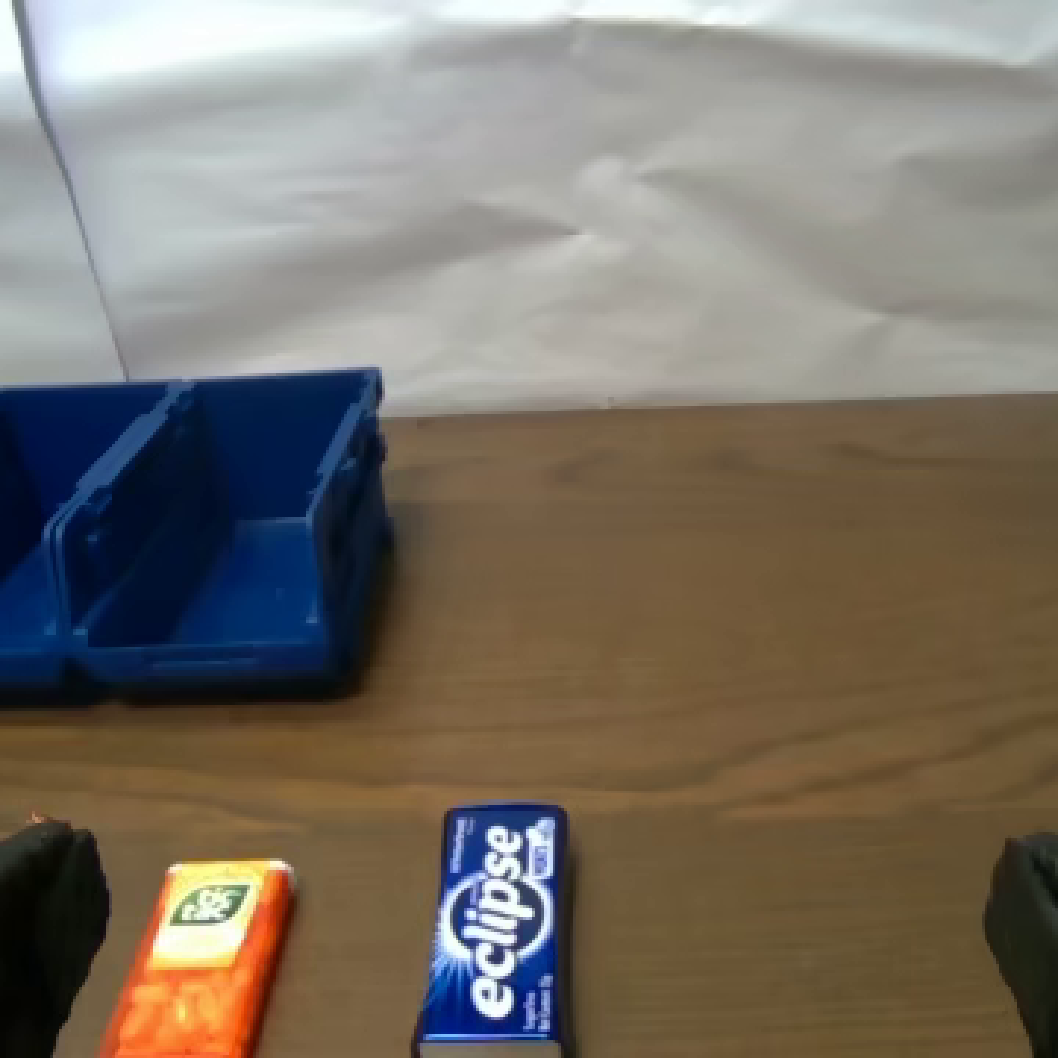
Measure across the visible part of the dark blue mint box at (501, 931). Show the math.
Actual size ≈ 3.6 cm
Edge pixels: (435, 930), (567, 933)
Size in pixels = √((567 − 435)² + (933 − 930)²) = 132 px
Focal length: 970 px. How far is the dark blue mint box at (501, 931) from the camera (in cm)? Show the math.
Distance from the camera = focal length × actual size ÷ size in pixels = 970 × 3.6 ÷ 132 = 26.5 cm
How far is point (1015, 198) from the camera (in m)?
0.541
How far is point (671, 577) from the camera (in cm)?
44.9
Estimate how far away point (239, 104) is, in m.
0.518
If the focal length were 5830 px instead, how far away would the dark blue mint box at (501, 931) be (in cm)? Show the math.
Distance from the camera = focal length × actual size ÷ size in pixels = 5830 × 3.6 ÷ 132 = 159.0 cm
